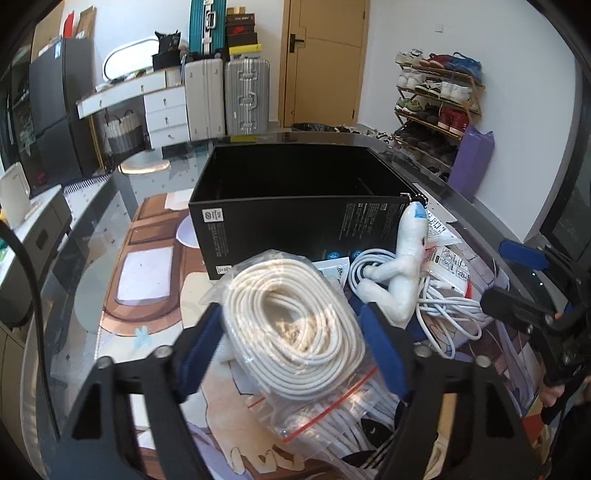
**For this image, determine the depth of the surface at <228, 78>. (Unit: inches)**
51.2 in.

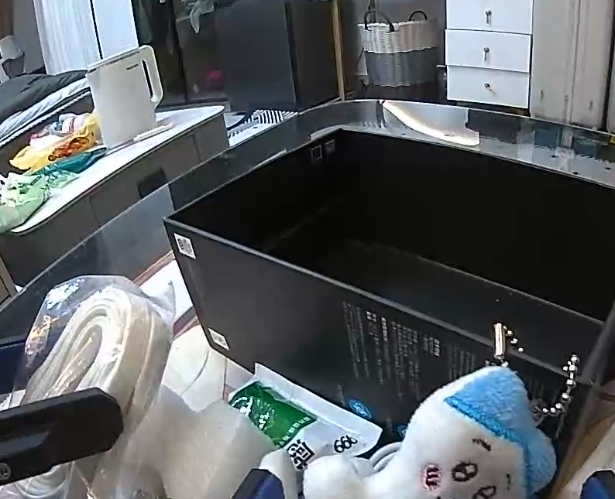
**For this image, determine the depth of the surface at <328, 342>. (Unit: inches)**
5.8 in.

